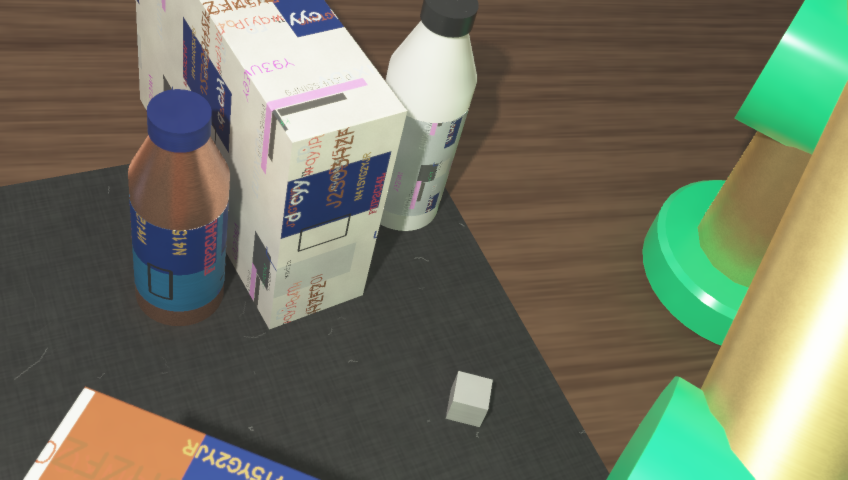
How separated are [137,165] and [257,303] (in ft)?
0.41

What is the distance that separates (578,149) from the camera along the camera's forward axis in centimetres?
71.9

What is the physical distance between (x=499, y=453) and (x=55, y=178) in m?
0.32

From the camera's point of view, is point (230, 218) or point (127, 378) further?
point (230, 218)

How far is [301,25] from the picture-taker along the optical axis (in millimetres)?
503

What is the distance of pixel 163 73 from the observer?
0.60 metres

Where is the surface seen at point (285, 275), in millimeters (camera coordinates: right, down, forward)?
(-76, 19, 534)

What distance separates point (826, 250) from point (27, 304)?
418 millimetres

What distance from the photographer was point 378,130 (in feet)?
1.57

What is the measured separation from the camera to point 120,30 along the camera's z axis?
70.6 centimetres

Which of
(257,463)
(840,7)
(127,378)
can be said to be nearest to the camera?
(257,463)

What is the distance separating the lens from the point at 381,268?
0.61 meters

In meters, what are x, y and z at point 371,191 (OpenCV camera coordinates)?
(-0.028, -0.026, 0.516)

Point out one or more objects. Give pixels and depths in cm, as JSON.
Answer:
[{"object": "bottle", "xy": [432, 107], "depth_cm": 55.2}]

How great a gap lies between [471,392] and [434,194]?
13.7 centimetres

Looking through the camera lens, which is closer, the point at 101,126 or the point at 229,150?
the point at 229,150

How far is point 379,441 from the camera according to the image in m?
0.54

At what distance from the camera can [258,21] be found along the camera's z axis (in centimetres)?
49.8
